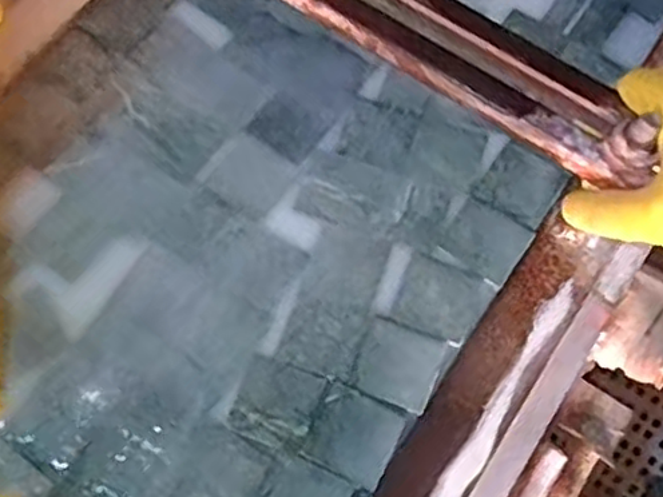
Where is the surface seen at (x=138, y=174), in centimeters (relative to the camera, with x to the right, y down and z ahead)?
(-12.6, -4.8, 51.8)

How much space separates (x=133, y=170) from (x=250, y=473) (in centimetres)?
20.8

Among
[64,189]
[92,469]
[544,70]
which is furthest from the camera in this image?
[64,189]

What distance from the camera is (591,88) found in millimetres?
409

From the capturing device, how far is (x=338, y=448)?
0.463 meters

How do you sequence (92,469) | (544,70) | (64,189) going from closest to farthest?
(544,70) < (92,469) < (64,189)

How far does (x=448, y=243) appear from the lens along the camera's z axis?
505mm

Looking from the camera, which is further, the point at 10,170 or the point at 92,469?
the point at 10,170

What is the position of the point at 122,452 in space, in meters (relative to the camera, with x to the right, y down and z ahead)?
(-0.121, 0.118, 0.461)

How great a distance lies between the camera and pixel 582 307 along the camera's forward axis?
0.498m

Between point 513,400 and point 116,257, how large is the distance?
26.1cm

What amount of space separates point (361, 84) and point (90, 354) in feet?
0.817

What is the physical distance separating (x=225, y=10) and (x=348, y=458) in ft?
1.035

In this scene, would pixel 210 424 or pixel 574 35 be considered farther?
pixel 574 35

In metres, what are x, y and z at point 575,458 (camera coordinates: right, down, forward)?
(0.184, 0.159, 0.593)

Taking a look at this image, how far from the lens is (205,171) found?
0.520m

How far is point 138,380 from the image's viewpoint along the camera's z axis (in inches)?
18.67

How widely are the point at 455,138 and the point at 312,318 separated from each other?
15.6 centimetres

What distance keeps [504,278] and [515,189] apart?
0.202 ft

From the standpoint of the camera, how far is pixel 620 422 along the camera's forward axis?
60.7cm

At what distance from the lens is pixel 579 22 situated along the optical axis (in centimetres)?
55.6

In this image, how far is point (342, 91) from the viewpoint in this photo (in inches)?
21.16
